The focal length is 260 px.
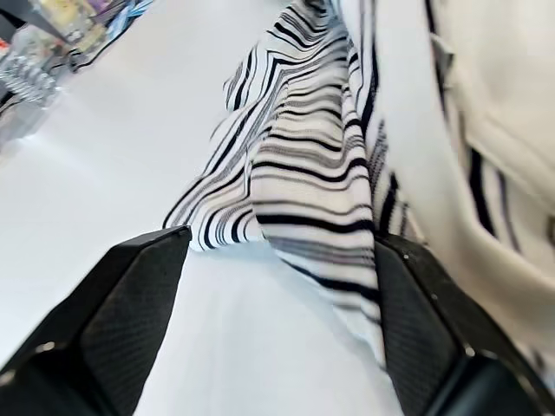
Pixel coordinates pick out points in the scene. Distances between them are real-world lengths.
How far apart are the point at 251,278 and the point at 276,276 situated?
0.046 ft

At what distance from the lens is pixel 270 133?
0.432 ft

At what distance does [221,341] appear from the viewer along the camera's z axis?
4.85 inches

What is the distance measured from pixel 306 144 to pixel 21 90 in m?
0.696

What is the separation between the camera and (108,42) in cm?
55.2

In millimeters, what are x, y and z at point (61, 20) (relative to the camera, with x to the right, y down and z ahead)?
(-464, -428, 543)

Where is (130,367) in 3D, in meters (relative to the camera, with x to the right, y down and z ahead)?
(-0.036, 0.036, 0.064)

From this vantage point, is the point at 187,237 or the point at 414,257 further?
the point at 187,237

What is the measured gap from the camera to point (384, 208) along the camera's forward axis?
8.8cm

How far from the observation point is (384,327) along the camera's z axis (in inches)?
2.99

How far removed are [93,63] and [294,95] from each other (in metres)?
0.582

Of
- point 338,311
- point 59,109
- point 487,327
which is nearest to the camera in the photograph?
point 487,327

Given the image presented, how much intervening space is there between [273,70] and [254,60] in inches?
1.20

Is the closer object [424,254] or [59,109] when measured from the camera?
[424,254]

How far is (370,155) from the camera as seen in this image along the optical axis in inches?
3.83

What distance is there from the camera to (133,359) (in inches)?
2.56

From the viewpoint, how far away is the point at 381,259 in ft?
0.254

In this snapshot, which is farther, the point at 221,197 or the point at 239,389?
the point at 221,197

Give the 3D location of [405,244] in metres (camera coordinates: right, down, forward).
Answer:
(0.035, 0.007, 0.074)

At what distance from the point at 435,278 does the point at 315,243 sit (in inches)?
1.51

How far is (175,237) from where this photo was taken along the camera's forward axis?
0.089 metres

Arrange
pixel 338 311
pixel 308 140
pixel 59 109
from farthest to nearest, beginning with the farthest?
pixel 59 109 → pixel 308 140 → pixel 338 311
